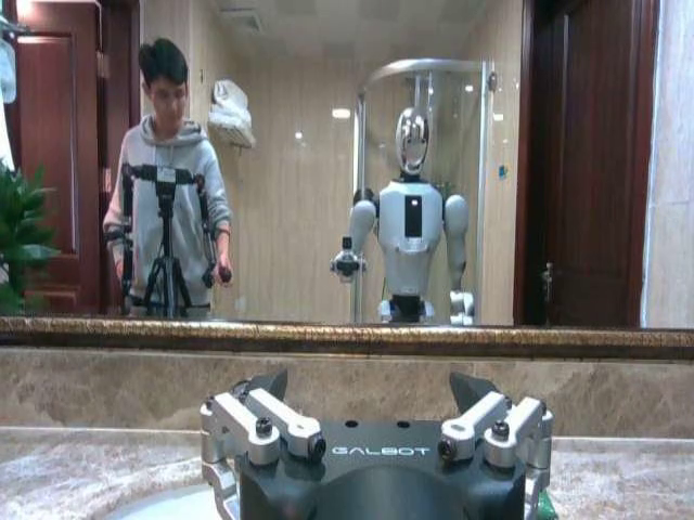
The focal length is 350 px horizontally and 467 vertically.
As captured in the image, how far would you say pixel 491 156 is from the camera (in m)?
2.073

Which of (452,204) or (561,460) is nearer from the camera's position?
(561,460)

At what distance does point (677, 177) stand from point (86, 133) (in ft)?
7.192

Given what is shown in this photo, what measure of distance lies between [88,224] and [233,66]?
4.026 ft

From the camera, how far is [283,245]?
2234 millimetres

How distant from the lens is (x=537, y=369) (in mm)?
714

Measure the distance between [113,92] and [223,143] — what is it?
0.674 meters

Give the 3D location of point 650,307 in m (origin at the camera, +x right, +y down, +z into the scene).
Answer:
(0.995, 0.101, 1.177)

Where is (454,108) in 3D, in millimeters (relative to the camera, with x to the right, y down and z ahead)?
(635, -731, 2183)

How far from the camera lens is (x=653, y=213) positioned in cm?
116.0

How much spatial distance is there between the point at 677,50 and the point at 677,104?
12.7 cm

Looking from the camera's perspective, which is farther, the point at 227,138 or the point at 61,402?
the point at 227,138

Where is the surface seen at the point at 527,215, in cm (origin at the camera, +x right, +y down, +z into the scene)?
(84.7, -18.7, 170.5)

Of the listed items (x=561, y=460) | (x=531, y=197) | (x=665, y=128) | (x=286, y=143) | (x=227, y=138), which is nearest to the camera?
(x=561, y=460)

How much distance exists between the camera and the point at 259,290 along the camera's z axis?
2.188 m

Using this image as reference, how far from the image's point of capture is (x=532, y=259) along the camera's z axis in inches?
67.29

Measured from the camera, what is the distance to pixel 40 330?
26.84 inches

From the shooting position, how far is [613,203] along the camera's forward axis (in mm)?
1309

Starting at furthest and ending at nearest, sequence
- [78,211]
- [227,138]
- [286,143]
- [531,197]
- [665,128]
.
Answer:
[286,143] → [227,138] → [531,197] → [78,211] → [665,128]

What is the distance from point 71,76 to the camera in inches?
59.52

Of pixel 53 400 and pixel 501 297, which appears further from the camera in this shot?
pixel 501 297

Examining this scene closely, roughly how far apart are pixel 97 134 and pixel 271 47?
1.278m

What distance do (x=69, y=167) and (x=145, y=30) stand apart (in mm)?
596
